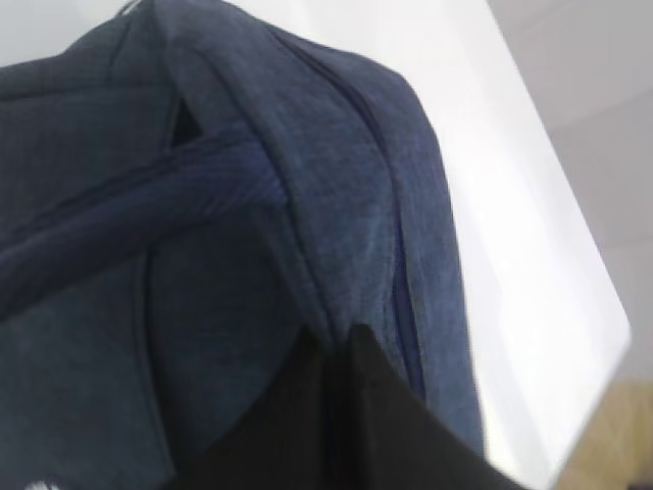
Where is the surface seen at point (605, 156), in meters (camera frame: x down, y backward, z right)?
(-0.103, -0.729, 0.402)

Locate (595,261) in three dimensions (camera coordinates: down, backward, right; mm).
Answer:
(47, -708, 376)

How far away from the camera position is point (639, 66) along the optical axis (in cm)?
65.5

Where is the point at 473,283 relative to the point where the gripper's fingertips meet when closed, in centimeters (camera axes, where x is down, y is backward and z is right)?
(2.1, -39.9, 14.9)

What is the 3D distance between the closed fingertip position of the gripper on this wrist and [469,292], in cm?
41.6

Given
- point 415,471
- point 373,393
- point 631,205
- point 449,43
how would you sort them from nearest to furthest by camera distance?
point 415,471 → point 373,393 → point 449,43 → point 631,205

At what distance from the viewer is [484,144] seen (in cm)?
59.8

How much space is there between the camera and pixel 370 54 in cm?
50.3

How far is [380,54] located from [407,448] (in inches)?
19.36

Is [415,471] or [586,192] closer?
[415,471]

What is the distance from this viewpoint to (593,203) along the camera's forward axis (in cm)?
76.4

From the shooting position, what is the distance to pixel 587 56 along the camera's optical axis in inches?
27.21

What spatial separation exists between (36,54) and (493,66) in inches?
21.18

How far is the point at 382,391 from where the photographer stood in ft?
0.285

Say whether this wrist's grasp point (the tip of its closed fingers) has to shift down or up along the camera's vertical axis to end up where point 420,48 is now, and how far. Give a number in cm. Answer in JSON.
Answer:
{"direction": "up", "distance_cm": 23.6}

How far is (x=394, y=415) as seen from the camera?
0.079 meters

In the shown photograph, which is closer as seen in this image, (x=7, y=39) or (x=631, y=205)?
(x=7, y=39)

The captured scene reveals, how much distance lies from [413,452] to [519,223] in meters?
0.579

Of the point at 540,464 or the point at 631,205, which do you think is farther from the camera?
the point at 631,205

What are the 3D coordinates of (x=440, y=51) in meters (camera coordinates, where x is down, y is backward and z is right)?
(-0.206, -0.587, 0.132)

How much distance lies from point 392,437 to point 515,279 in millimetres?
538

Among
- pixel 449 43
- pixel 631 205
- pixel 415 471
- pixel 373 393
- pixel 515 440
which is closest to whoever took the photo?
pixel 415 471

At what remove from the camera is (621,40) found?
655 mm

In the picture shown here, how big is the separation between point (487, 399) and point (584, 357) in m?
0.213

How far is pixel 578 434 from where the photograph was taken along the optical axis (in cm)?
57.6

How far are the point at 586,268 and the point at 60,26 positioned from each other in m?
0.660

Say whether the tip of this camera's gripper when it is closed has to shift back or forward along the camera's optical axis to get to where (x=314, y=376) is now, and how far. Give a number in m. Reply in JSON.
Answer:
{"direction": "back", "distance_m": 0.028}
